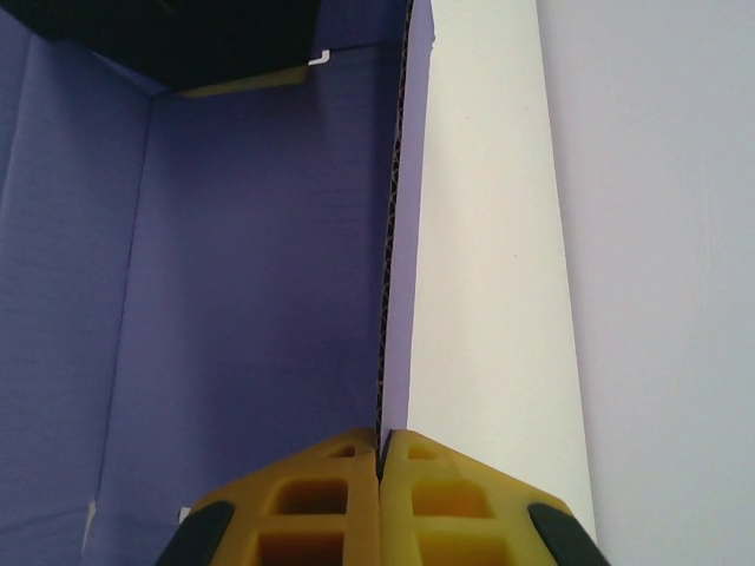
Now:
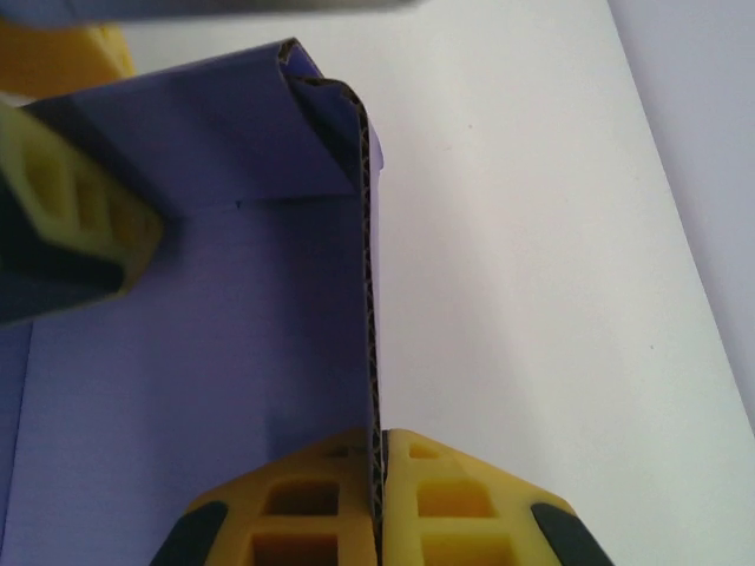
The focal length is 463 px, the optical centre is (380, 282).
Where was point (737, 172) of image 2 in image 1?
[600, 114]
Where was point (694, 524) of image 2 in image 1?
[523, 391]
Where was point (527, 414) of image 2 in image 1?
[414, 297]
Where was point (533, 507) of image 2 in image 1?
on the gripper
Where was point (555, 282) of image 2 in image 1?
[447, 188]
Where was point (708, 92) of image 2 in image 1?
[592, 36]
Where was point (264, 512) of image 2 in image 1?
on the gripper
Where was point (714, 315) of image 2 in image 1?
[563, 234]
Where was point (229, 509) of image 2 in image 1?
on the gripper
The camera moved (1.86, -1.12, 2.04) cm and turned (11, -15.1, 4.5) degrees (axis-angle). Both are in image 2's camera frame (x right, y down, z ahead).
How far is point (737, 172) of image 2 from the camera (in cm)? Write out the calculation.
Match in image 1: (600, 114)
Lens distortion: small
Without the rotation = (600, 114) rotated by (-11, 15.1, -4.5) degrees = (742, 166)
Parallax in y = 166 − 172 = -6 px, too small to triangulate
Estimated depth ≈ 35.3 cm
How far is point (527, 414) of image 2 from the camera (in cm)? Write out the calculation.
Match in image 1: (414, 297)
Lens distortion: small
Without the rotation = (414, 297) rotated by (-11, 15.1, -4.5) degrees = (550, 384)
Parallax in y = 384 − 414 = -30 px
Pixels from centre = 384 − 282 = 102 px
Depth = (focal length × move down − pixels from centre × move ahead) / parallax = (463 × (-1.12) − 102 × 2.04) / (-30) = (-518.56 − 208.08) / (-30) = -726.64 / (-30) = 24.2 cm
